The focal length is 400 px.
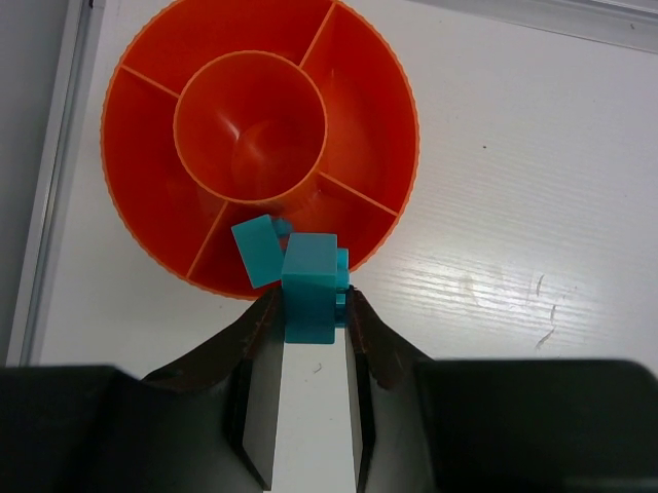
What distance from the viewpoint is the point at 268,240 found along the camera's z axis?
0.191 m

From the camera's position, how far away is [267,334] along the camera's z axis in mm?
104

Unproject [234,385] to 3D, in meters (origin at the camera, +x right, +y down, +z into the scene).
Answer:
(-0.018, 0.025, 0.073)

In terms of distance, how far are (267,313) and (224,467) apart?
0.164 feet

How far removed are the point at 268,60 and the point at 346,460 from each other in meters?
0.263

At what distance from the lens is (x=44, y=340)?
28.0 cm

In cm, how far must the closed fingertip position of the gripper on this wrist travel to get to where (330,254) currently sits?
1.7

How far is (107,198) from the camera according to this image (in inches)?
10.91

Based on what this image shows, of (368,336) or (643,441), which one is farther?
(368,336)

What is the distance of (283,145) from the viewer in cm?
25.4

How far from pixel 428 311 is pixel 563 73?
193 millimetres

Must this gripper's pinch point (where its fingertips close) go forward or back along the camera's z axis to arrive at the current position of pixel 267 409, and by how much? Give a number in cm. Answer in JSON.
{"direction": "back", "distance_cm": 4.4}

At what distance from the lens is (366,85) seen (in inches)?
8.54

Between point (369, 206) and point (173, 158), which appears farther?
point (173, 158)

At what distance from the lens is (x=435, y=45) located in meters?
0.278

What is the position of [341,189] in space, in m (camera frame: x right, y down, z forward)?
(0.004, -0.028, 0.193)

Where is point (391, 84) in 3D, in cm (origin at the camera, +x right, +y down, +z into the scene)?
(2.9, -8.0, 19.7)

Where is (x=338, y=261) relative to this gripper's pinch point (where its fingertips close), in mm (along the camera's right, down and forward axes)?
(9, -13, 5)

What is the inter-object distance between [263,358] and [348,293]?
0.147 feet

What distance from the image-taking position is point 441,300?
28.4cm

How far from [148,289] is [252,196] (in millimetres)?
103

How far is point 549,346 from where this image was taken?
11.29 inches

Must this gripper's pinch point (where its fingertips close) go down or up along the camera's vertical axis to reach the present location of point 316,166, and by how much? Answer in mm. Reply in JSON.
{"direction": "up", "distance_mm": 51}

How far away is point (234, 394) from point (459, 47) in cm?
28.5

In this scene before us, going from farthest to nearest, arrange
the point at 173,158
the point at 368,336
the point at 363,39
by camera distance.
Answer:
the point at 173,158 → the point at 363,39 → the point at 368,336

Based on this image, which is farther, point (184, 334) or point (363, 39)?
point (184, 334)

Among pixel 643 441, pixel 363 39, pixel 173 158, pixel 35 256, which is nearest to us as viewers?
pixel 643 441
